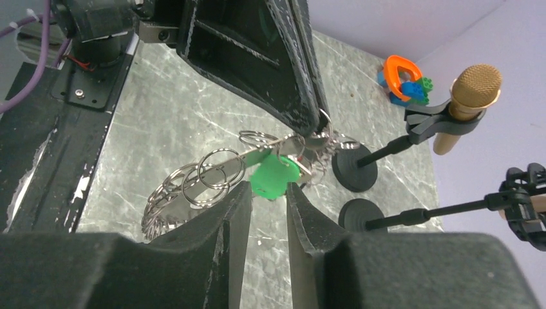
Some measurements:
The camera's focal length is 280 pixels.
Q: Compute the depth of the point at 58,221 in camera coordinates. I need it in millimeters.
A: 355
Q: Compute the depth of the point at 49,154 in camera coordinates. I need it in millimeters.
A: 374
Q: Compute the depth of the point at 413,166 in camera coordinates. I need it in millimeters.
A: 671
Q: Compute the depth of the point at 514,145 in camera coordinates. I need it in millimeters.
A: 554
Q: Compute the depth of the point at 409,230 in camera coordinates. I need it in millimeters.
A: 596
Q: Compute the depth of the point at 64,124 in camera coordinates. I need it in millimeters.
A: 393
